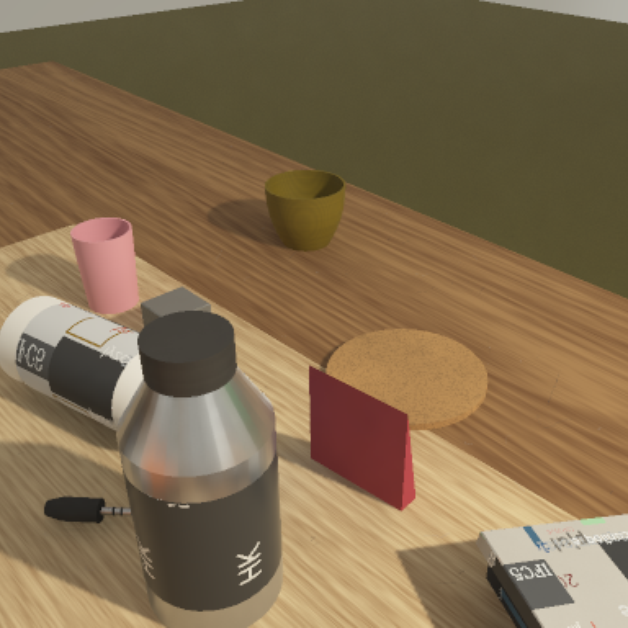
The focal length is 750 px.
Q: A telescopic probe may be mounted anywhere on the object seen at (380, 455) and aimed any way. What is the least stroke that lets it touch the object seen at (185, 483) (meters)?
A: 0.05
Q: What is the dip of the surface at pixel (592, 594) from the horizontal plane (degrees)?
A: 11
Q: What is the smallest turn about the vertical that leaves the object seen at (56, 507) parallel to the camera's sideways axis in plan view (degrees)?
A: 5
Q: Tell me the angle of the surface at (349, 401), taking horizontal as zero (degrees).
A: 90
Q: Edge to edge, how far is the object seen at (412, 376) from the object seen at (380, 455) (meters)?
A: 0.03
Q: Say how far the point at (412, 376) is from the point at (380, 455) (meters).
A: 0.09
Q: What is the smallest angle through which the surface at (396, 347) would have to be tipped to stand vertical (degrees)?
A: 90
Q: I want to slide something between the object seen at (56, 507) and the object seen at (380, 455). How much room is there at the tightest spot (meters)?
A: 0.08
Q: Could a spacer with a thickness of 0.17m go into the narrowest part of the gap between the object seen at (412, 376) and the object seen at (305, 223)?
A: no
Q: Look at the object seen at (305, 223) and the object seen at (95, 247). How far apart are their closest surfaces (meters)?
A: 0.10
